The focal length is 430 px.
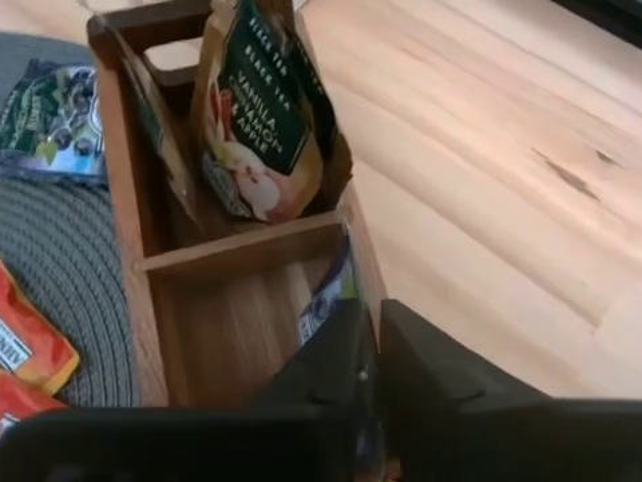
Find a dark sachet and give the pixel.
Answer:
[335,289]

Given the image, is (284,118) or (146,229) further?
(146,229)

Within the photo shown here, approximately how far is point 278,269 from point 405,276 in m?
0.053

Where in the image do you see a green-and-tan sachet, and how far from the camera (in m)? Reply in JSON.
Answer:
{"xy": [258, 121], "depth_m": 0.132}

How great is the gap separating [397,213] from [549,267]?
6.8 centimetres

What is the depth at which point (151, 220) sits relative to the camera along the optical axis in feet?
0.499

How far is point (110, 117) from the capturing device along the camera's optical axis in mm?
151

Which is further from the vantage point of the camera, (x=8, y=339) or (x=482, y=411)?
(x=8, y=339)

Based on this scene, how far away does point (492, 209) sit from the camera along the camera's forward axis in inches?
7.46

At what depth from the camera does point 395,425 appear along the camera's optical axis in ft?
0.297

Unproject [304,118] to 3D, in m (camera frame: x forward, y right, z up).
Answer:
(0.121, -0.005, 0.034)

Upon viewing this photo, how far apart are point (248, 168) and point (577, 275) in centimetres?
14.3

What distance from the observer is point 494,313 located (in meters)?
0.177

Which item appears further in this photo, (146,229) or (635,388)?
(635,388)

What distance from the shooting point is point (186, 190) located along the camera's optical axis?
0.503 ft

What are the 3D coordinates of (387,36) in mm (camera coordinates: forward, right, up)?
(217, 34, 103)

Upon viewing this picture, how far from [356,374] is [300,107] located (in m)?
0.078

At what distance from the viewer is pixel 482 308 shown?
0.177 m

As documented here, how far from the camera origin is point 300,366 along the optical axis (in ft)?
0.227
